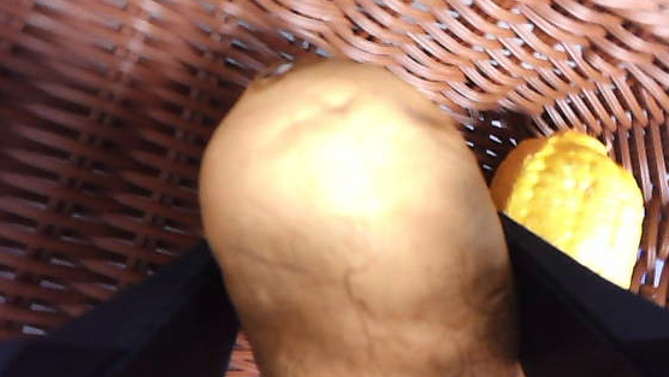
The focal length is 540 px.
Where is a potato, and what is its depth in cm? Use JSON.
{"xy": [353, 252], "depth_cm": 8.9}
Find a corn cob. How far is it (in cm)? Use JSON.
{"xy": [572, 204], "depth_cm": 18.1}
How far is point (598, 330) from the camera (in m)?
0.082
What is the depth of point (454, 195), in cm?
9.7
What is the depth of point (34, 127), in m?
0.159
